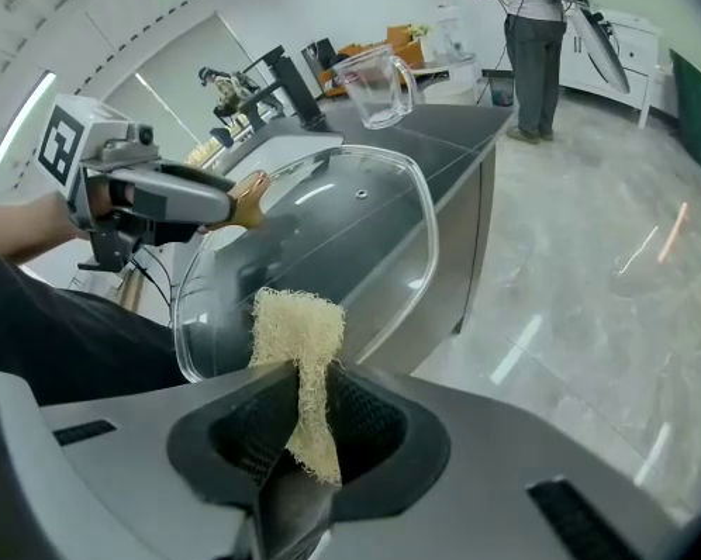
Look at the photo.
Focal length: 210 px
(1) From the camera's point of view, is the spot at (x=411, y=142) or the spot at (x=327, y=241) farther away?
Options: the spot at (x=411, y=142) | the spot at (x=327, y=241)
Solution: the spot at (x=411, y=142)
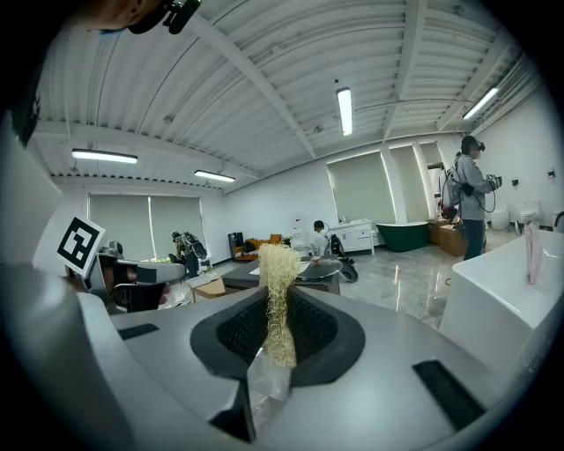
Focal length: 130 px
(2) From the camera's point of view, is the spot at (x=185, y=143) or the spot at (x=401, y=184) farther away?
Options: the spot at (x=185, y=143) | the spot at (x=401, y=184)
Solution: the spot at (x=401, y=184)
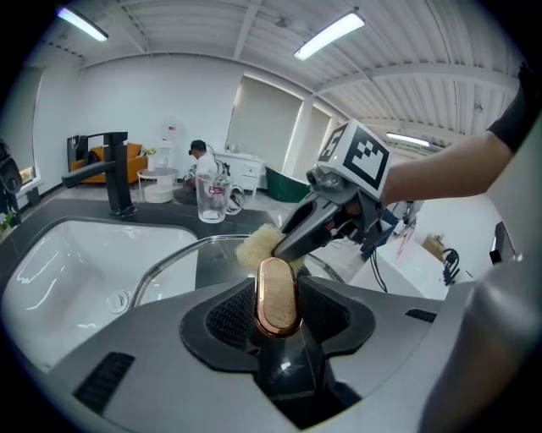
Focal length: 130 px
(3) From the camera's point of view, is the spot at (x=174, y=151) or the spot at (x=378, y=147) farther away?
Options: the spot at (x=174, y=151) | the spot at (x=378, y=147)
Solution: the spot at (x=174, y=151)
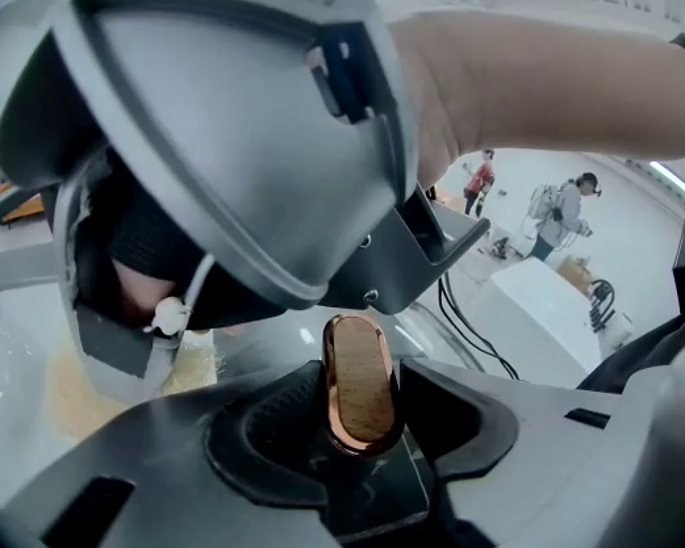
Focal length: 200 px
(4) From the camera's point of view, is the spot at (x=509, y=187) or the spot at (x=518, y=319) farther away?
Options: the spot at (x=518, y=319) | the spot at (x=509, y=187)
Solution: the spot at (x=509, y=187)
